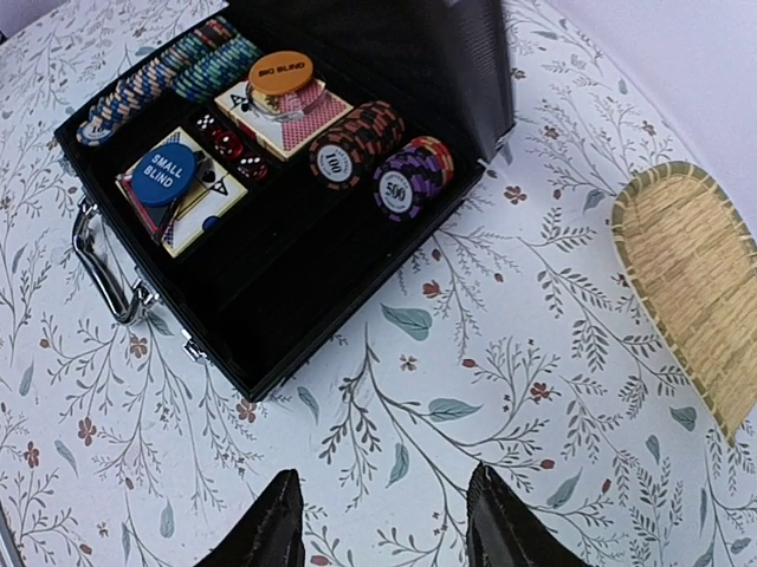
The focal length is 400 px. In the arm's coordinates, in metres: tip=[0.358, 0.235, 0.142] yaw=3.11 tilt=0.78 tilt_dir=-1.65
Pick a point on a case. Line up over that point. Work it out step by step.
Case: pixel (278, 301)
Going straight down, the gripper lands at: (373, 448)
Offset right in the picture ≈ -0.057 m
Offset up in the picture ≈ 0.087 m
Picture right, in the arm's axes = (cos(yaw), sin(yaw)) = (cos(3.11), sin(3.11)) = (-1.000, 0.032)
Picture up, in the arm's axes = (-sin(yaw), cos(yaw)) = (-0.032, -1.000)
Move = offset right × picture right + offset up × picture up = -0.057 × (-1.000, 0.032) + 0.087 × (-0.032, -1.000) = (0.054, -0.089) m
New position = tip + move = (0.358, 0.235) + (0.054, -0.089) = (0.412, 0.146) m
Distance to move = √(0.054² + (-0.089)²) = 0.104 m
Already lined up (within 0.02 m)? 0.104 ≥ 0.02, so no
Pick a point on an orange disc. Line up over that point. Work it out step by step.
Orange disc: pixel (282, 66)
Going straight down, the gripper lands at: (373, 448)
Offset right in the picture ≈ -0.067 m
Offset up in the picture ≈ 0.261 m
Picture right, in the arm's axes = (cos(yaw), sin(yaw)) = (cos(3.11), sin(3.11)) = (-1.000, 0.032)
Picture up, in the arm's axes = (-sin(yaw), cos(yaw)) = (-0.032, -1.000)
Move = offset right × picture right + offset up × picture up = -0.067 × (-1.000, 0.032) + 0.261 × (-0.032, -1.000) = (0.059, -0.263) m
New position = tip + move = (0.358, 0.235) + (0.059, -0.263) = (0.417, -0.028) m
Distance to move = √(0.059² + (-0.263)²) = 0.270 m
Already lined up (within 0.02 m)? 0.270 ≥ 0.02, so no
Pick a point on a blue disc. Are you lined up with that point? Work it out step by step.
Blue disc: pixel (163, 174)
Going straight down, the gripper lands at: (373, 448)
Offset right in the picture ≈ -0.137 m
Offset up in the picture ≈ 0.164 m
Picture right, in the arm's axes = (cos(yaw), sin(yaw)) = (cos(3.11), sin(3.11)) = (-1.000, 0.032)
Picture up, in the arm's axes = (-sin(yaw), cos(yaw)) = (-0.032, -1.000)
Move = offset right × picture right + offset up × picture up = -0.137 × (-1.000, 0.032) + 0.164 × (-0.032, -1.000) = (0.132, -0.168) m
New position = tip + move = (0.358, 0.235) + (0.132, -0.168) = (0.490, 0.067) m
Distance to move = √(0.132² + (-0.168)²) = 0.214 m
Lined up (within 0.02 m)? 0.214 ≥ 0.02, so no
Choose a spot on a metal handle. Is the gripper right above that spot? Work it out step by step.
Metal handle: pixel (101, 266)
Going straight down, the gripper lands at: (373, 448)
Offset right in the picture ≈ -0.202 m
Offset up in the picture ≈ 0.115 m
Picture right, in the arm's axes = (cos(yaw), sin(yaw)) = (cos(3.11), sin(3.11)) = (-1.000, 0.032)
Picture up, in the arm's axes = (-sin(yaw), cos(yaw)) = (-0.032, -1.000)
Move = offset right × picture right + offset up × picture up = -0.202 × (-1.000, 0.032) + 0.115 × (-0.032, -1.000) = (0.198, -0.121) m
New position = tip + move = (0.358, 0.235) + (0.198, -0.121) = (0.556, 0.114) m
Distance to move = √(0.198² + (-0.121)²) = 0.232 m
Lined up (within 0.02 m)? 0.232 ≥ 0.02, so no
